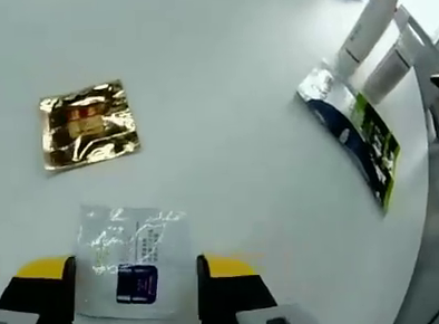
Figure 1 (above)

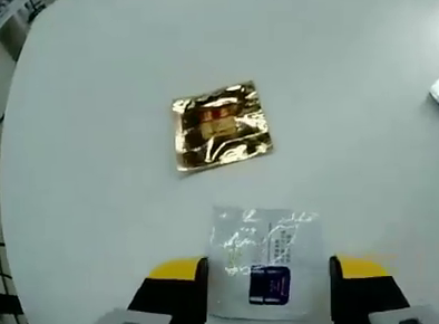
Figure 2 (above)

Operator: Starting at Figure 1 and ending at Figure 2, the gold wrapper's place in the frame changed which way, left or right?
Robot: right
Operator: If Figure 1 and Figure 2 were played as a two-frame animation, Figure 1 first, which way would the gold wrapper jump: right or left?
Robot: right
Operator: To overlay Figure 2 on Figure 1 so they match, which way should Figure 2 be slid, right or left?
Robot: left
